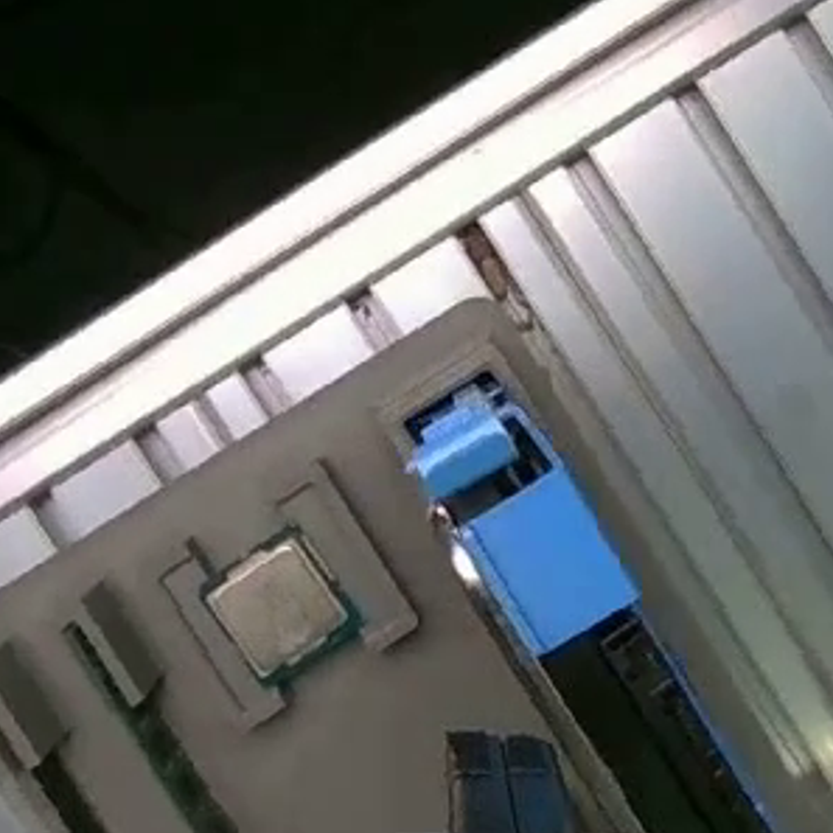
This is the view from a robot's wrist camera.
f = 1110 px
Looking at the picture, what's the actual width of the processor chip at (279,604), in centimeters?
Probably around 3.4 cm.
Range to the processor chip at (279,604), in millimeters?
Maybe 329 mm.
